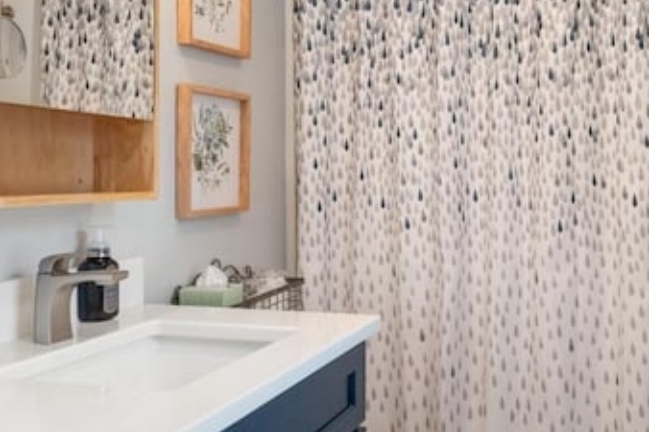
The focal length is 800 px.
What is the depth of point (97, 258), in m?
1.561
